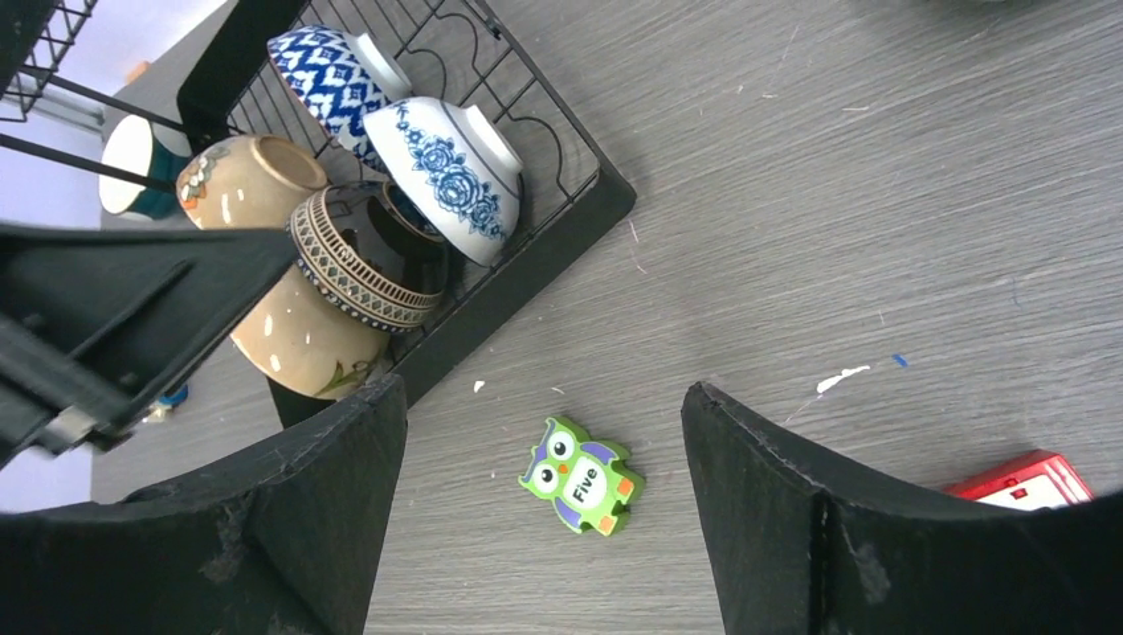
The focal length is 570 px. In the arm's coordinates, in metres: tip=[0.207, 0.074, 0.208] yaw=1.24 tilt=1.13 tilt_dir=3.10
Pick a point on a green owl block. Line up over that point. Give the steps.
Green owl block: pixel (579, 476)
Where the gripper would land: (731, 410)
Offset right in the picture ≈ -0.086 m
Offset up in the picture ≈ -0.038 m
Picture right, in the arm's axes = (cos(yaw), sin(yaw)) = (cos(1.24), sin(1.24)) = (0.325, 0.946)
Picture up, in the arm's axes = (-sin(yaw), cos(yaw)) = (-0.946, 0.325)
Move = offset right × picture right + offset up × picture up = -0.086 × (0.325, 0.946) + (-0.038) × (-0.946, 0.325) = (0.008, -0.094) m
Target = tip + move = (0.207, 0.074) + (0.008, -0.094) = (0.215, -0.020) m
Length of the move = √(0.008² + (-0.094)²) = 0.094 m
Already lined up (within 0.02 m)? 0.094 ≥ 0.02, so no
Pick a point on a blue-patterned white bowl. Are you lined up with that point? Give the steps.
Blue-patterned white bowl: pixel (344, 80)
Where the gripper would land: (731, 410)
Offset right in the picture ≈ -0.215 m
Offset up in the picture ≈ 0.217 m
Picture right, in the arm's axes = (cos(yaw), sin(yaw)) = (cos(1.24), sin(1.24)) = (0.325, 0.946)
Picture up, in the arm's axes = (-sin(yaw), cos(yaw)) = (-0.946, 0.325)
Move = offset right × picture right + offset up × picture up = -0.215 × (0.325, 0.946) + 0.217 × (-0.946, 0.325) = (-0.275, -0.133) m
Target = tip + move = (0.207, 0.074) + (-0.275, -0.133) = (-0.068, -0.059) m
Length of the move = √((-0.275)² + (-0.133)²) = 0.305 m
Lined up (within 0.02 m)? 0.305 ≥ 0.02, so no
